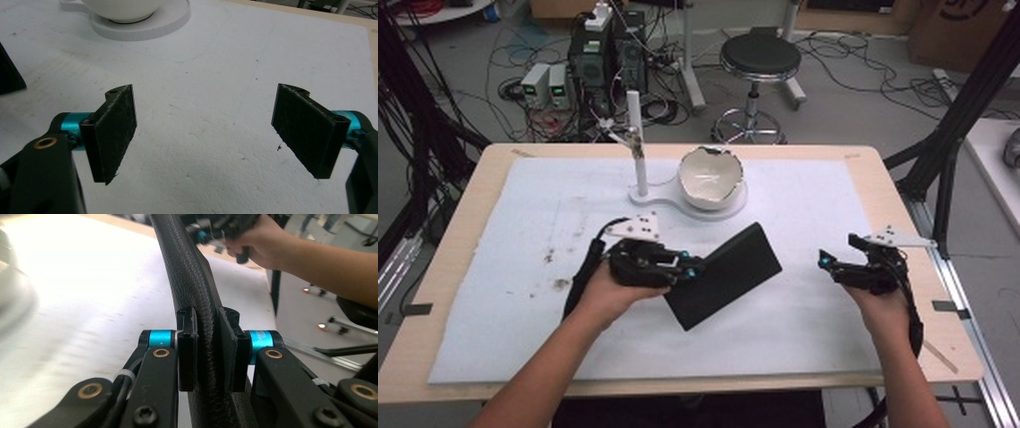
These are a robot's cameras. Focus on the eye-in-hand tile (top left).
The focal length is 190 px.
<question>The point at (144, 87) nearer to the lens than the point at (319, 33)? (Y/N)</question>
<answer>Y</answer>
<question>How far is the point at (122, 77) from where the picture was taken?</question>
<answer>226 millimeters</answer>
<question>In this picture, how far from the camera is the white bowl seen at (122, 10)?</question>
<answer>254 millimeters</answer>
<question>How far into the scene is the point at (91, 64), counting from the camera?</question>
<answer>246 millimeters</answer>
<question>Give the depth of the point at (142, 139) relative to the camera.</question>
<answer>171 millimeters</answer>
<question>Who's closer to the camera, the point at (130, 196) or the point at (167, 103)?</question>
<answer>the point at (130, 196)</answer>
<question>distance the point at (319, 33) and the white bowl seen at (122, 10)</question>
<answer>277 millimeters</answer>
